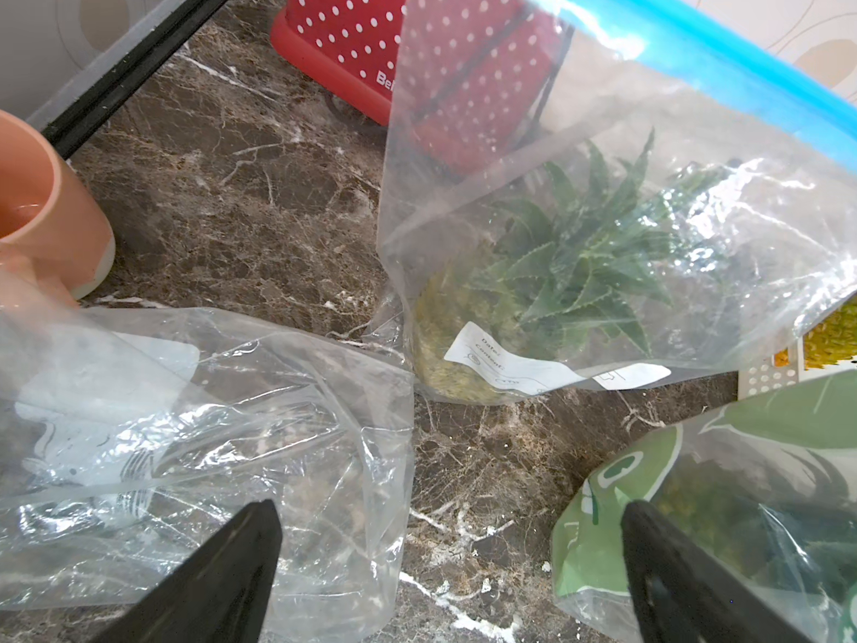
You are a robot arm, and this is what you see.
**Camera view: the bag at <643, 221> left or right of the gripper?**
right

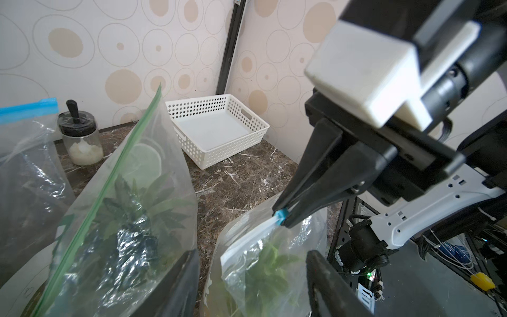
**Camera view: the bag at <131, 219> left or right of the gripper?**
left

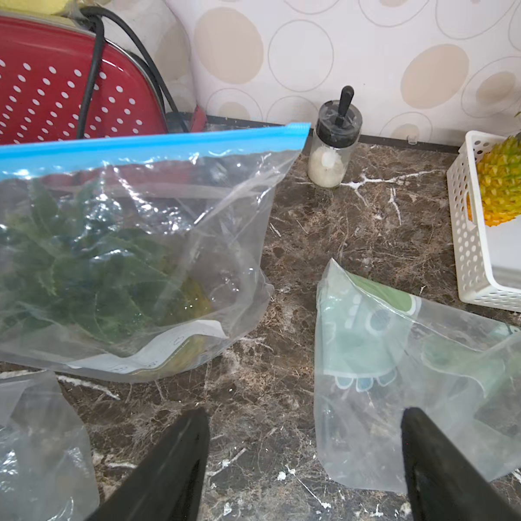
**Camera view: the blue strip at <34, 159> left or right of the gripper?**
left

